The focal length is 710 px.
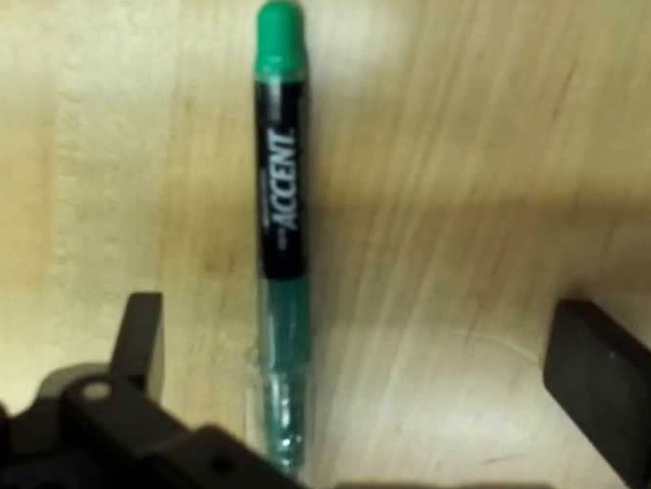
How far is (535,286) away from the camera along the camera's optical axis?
0.162 meters

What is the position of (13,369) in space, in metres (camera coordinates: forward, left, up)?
(0.187, 0.086, -0.035)

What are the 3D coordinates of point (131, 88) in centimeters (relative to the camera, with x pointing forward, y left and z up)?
(15.6, 4.4, 3.5)

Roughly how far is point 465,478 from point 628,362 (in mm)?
61

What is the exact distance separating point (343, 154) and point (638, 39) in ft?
0.193

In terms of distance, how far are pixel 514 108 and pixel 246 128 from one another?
0.182 ft

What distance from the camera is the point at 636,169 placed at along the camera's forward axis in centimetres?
15.0

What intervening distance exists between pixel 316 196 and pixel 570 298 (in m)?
0.059

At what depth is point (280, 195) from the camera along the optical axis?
150 mm

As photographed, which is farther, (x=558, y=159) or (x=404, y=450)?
(x=404, y=450)

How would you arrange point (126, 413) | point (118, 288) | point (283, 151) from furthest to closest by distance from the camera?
1. point (118, 288)
2. point (283, 151)
3. point (126, 413)

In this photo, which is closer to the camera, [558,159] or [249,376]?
[558,159]

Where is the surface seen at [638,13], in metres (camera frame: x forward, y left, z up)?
(0.140, -0.057, 0.043)

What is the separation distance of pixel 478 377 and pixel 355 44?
0.082 metres

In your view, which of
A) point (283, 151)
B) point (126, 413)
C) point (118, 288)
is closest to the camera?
point (126, 413)

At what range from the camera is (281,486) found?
3.38 inches

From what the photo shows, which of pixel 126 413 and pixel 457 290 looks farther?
pixel 457 290

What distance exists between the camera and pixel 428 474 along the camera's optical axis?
0.184 m

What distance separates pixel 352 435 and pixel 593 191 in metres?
0.081

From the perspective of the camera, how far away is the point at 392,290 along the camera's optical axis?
0.166m

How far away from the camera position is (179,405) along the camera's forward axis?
0.185m

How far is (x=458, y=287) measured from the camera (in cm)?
16.4

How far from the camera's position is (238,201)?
0.163 meters
